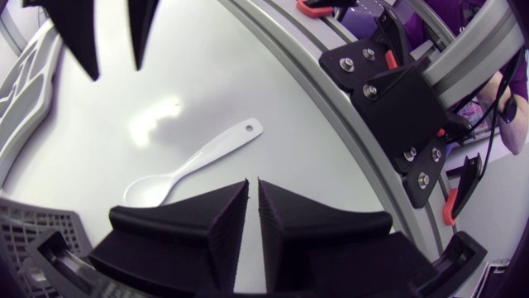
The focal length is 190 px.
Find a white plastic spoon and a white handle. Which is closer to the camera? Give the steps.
White plastic spoon: pixel (147, 190), depth ≈ 13.1 cm
White handle: pixel (246, 131), depth ≈ 15.7 cm
Compare the depths: 13.1 < 15.7
Closer to the camera: white plastic spoon
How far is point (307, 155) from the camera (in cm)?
15.6
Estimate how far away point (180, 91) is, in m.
0.164
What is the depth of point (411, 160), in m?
0.113
